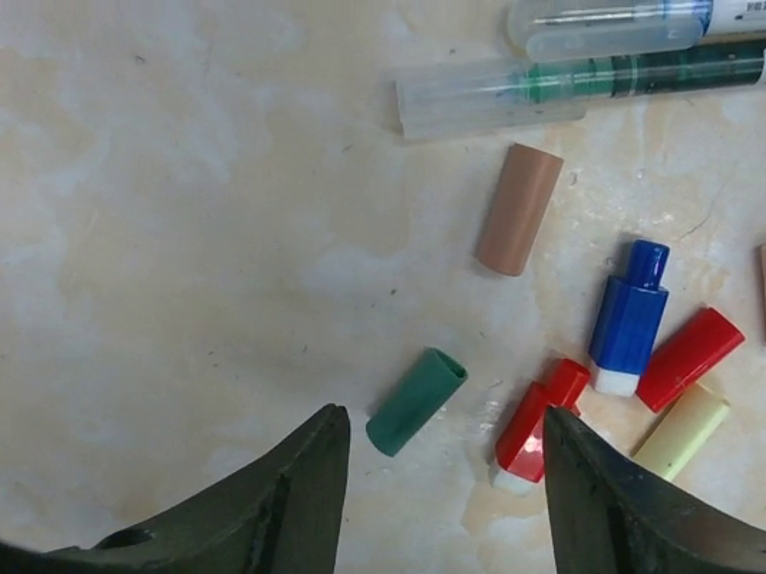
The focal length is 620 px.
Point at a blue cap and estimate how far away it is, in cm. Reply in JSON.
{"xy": [634, 297], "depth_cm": 15.3}
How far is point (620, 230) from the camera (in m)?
0.16
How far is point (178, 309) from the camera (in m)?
0.16
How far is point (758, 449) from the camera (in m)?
0.18
